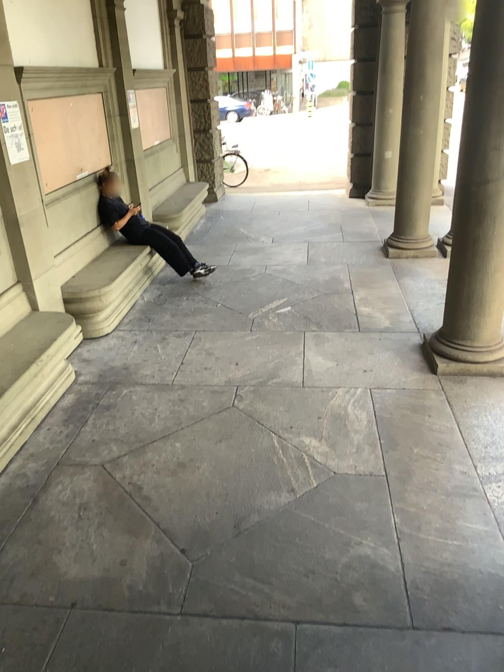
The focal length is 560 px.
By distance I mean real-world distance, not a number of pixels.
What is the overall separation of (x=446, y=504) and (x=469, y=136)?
93.5 inches

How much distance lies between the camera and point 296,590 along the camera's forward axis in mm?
2494

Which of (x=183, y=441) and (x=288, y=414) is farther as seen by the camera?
(x=288, y=414)

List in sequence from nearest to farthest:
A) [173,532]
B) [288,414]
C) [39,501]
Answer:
[173,532], [39,501], [288,414]

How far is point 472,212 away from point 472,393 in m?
1.26

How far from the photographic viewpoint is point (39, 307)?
449 centimetres

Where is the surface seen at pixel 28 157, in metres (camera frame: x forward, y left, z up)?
(4.18, 1.66, 1.28)

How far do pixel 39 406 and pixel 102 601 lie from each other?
5.11 feet

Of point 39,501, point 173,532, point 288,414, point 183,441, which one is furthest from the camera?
point 288,414

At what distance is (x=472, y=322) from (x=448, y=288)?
0.30m

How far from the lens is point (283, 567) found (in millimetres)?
2623

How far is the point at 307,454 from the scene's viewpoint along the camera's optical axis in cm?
341

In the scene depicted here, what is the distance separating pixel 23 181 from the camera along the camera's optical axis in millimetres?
4129

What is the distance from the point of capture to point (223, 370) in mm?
4438

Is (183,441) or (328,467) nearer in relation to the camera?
(328,467)

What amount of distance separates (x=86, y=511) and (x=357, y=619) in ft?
4.94

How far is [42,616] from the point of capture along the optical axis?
95.1 inches

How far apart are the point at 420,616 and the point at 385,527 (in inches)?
20.5

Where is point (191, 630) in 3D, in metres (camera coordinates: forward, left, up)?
(2.33, 0.25, -1.26)

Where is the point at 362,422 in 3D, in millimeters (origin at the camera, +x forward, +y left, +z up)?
(3707, -739, -624)

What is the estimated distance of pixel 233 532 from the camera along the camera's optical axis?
2.83 m

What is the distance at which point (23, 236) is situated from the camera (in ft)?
13.8
